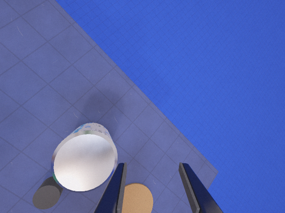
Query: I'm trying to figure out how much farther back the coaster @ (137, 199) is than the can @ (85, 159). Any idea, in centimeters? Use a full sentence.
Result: The difference in camera distance, the coaster @ (137, 199) minus the can @ (85, 159), is 13 cm.
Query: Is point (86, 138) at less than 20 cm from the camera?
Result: Yes
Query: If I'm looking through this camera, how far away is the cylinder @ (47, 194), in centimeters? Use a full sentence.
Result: In camera coordinates, the cylinder @ (47, 194) has a depth of 20 cm.
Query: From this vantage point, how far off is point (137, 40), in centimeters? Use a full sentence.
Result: Seen from the camera, point (137, 40) lies at a depth of 99 cm.
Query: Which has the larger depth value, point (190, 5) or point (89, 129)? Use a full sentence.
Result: Of the pair point (190, 5) and point (89, 129), the one farther out is point (190, 5).
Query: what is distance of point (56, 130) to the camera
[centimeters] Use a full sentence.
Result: The distance from the camera to point (56, 130) is 24 cm.
